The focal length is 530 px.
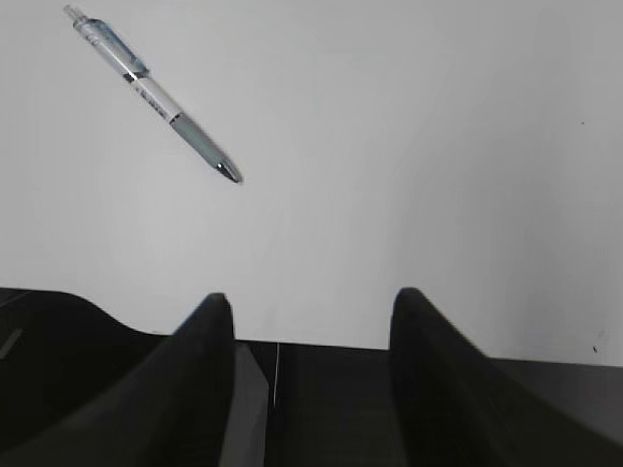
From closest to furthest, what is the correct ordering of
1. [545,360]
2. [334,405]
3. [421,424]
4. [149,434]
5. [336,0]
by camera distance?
[149,434] < [421,424] < [336,0] < [545,360] < [334,405]

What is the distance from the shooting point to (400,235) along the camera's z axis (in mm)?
341

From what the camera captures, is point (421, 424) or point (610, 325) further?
point (610, 325)

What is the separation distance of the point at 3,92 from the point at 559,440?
363 millimetres

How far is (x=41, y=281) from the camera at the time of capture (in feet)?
1.14

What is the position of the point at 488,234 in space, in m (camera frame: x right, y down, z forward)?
(0.115, 0.001, 0.341)

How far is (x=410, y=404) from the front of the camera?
105 millimetres

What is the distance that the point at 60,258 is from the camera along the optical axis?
345mm

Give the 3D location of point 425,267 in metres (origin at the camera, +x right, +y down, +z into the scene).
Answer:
(0.075, 0.022, 0.344)

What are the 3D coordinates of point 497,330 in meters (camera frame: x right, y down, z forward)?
(0.123, 0.064, 0.349)

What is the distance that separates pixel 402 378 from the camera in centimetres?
11.0

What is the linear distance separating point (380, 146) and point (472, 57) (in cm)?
7.8

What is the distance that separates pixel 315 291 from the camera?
0.35 m

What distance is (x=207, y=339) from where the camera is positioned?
3.78 inches

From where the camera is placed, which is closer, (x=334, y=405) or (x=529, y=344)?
(x=529, y=344)

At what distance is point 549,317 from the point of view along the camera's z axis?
0.35 metres

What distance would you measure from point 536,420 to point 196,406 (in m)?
0.05

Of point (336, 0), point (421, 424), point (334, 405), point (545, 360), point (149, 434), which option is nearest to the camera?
point (149, 434)

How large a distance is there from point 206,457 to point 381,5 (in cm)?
29.5

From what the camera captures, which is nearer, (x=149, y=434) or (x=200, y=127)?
(x=149, y=434)

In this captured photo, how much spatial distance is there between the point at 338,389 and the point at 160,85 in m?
0.68

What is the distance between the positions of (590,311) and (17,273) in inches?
14.70

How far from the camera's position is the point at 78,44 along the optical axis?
326 millimetres
